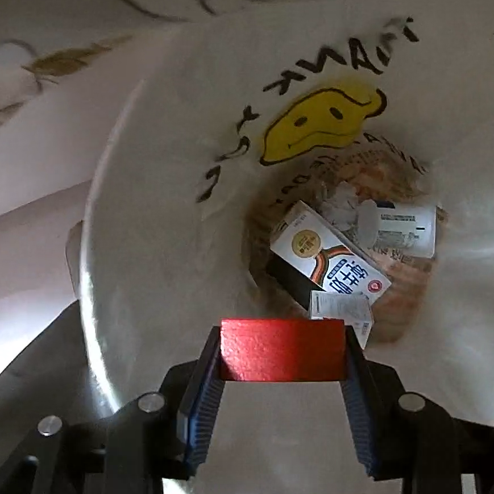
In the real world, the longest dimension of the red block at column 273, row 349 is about 3.8 centimetres.
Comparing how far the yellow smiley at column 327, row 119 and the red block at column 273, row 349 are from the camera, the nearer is the red block.
